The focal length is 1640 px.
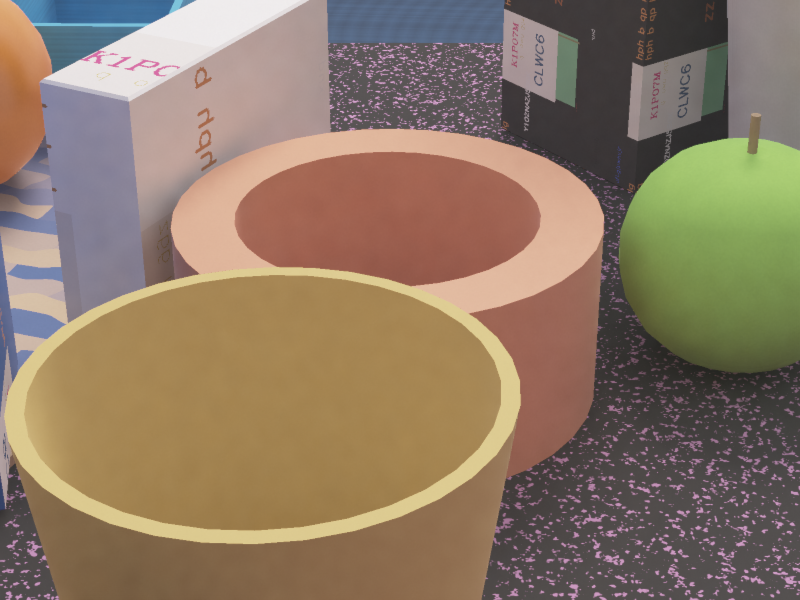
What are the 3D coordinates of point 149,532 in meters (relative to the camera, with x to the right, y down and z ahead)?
(-0.035, 0.032, 0.228)

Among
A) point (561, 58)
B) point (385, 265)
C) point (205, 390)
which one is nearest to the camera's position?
point (205, 390)

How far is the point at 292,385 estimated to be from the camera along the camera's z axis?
0.301 meters

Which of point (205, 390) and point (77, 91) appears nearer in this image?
point (205, 390)

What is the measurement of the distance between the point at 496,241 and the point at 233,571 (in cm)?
22.3

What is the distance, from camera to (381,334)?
292mm

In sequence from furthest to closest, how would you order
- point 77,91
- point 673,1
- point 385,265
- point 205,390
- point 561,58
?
point 561,58 → point 673,1 → point 385,265 → point 77,91 → point 205,390

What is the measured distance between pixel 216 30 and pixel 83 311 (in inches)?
3.26

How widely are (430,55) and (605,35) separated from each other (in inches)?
5.29

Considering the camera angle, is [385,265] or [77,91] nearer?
[77,91]

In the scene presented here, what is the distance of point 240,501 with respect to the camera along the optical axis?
0.308 metres

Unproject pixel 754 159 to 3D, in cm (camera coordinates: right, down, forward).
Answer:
(8.9, -3.5, 41.1)

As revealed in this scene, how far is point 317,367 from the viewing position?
299 millimetres

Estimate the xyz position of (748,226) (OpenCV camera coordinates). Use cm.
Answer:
(8.5, -1.8, 39.8)

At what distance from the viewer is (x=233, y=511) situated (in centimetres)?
30.8

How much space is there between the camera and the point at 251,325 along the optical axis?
29.6 cm

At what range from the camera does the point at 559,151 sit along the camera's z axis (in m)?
0.552

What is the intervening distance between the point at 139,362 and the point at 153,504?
1.09 inches

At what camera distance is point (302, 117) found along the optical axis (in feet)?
1.553

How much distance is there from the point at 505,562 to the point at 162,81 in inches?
5.75

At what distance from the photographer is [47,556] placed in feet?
0.839
